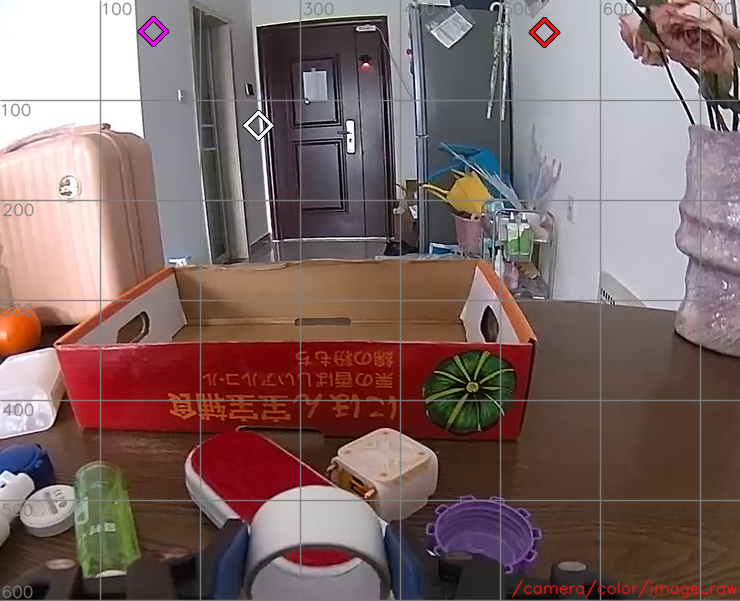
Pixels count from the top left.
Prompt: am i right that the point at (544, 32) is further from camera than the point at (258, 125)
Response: no

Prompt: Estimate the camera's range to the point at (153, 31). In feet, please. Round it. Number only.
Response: 8

